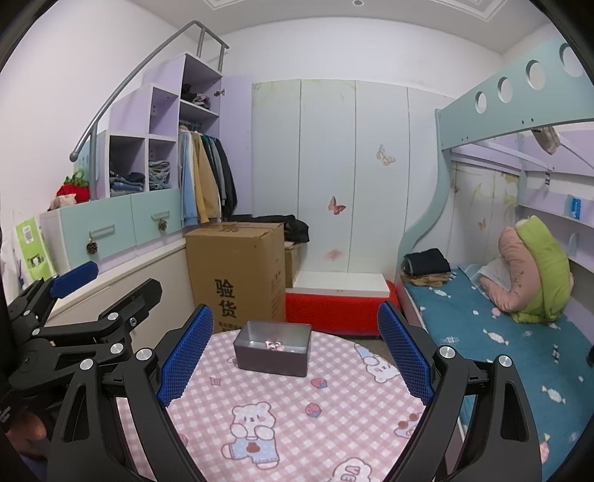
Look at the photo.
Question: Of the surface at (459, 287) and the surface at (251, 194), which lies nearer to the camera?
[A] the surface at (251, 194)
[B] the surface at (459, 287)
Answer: B

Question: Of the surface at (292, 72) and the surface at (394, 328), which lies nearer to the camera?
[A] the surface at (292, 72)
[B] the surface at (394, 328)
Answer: B

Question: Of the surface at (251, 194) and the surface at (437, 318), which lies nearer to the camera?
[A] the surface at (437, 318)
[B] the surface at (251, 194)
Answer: A

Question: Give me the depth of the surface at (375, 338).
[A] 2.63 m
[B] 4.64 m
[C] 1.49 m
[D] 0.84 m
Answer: C

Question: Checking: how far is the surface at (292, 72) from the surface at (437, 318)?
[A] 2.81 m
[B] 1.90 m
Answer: B

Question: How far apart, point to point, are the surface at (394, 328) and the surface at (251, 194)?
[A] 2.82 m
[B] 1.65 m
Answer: B

